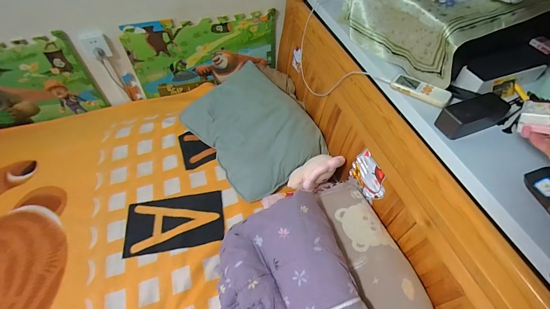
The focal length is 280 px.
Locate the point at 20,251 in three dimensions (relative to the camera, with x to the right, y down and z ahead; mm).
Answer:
(-774, 295, 840)

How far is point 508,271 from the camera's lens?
1.490 feet

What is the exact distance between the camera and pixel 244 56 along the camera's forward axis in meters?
1.295

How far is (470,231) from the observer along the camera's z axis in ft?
1.649

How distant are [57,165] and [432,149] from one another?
1.228 m

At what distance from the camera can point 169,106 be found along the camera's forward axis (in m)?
1.217

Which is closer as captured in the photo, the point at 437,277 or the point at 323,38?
the point at 437,277

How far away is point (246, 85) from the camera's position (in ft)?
3.630

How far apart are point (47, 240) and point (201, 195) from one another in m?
0.481

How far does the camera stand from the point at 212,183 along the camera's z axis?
3.227 feet

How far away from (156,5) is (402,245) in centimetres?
116.5

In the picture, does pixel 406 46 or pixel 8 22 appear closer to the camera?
pixel 406 46

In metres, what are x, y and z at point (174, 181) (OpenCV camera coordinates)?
(-0.355, 0.094, 0.978)

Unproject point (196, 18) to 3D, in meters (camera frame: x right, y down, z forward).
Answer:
(-0.313, -0.545, 1.107)

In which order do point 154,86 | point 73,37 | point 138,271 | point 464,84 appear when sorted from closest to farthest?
point 464,84, point 138,271, point 73,37, point 154,86

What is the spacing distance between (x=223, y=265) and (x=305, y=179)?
1.137 ft

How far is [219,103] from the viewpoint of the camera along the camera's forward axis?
110.0cm

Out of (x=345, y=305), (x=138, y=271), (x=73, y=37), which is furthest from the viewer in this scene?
(x=73, y=37)

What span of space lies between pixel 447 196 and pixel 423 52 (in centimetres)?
32.1

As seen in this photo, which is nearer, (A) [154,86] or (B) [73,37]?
(B) [73,37]

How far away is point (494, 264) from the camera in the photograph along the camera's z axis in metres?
0.472

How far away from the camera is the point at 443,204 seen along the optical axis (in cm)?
55.1

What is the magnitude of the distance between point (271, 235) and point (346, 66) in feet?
1.746
